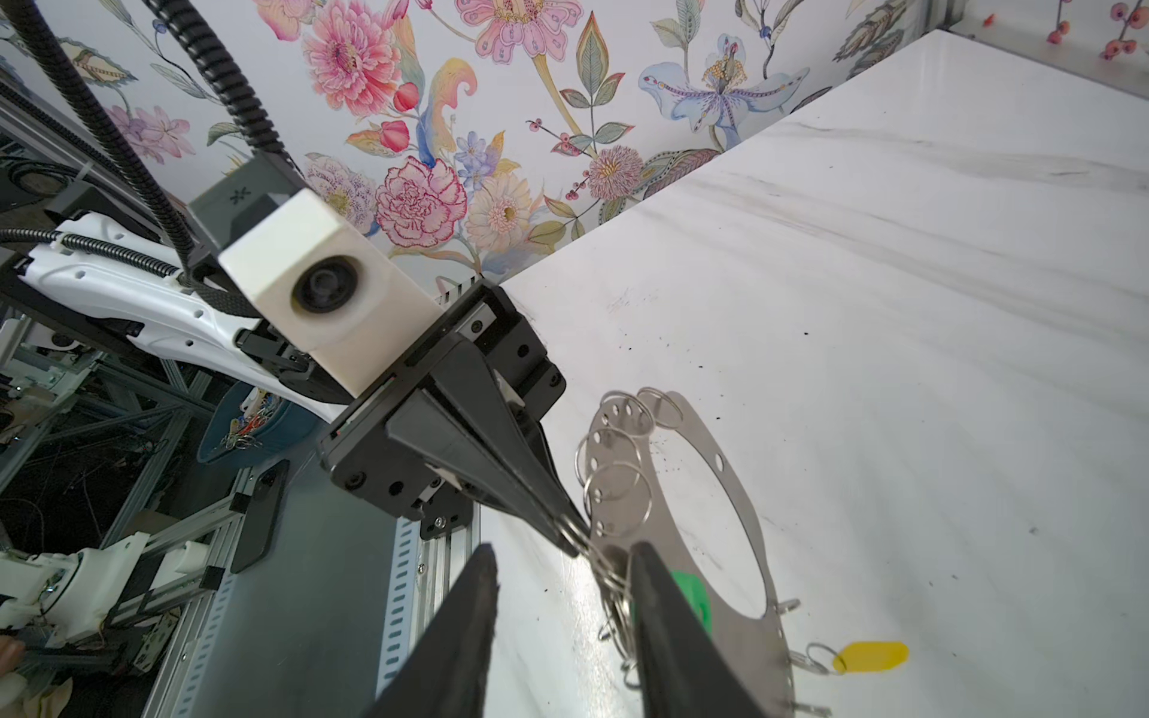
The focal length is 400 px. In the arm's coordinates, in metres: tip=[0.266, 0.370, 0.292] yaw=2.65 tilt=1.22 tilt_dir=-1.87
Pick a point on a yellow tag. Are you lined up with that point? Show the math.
Yellow tag: pixel (871, 656)
Going straight down, the gripper lands at: (735, 655)
Offset right in the image ≈ 0.082 m
Offset up in the image ≈ -0.004 m
Image right, in the arm's axes = (cos(yaw), sin(yaw)) = (cos(2.65), sin(2.65)) = (-0.882, 0.472)
Image up, in the arm's axes = (-sin(yaw), cos(yaw)) = (-0.472, -0.882)
Move = offset right × image right + offset up × image up = 0.082 × (-0.882, 0.472) + (-0.004) × (-0.472, -0.882) = (-0.070, 0.042) m
Goal = tip + move = (0.266, 0.370) + (-0.070, 0.042) = (0.196, 0.412) m
Length of the move = √((-0.070)² + 0.042²) = 0.082 m
Lined up (within 0.02 m)? 0.082 ≥ 0.02, so no
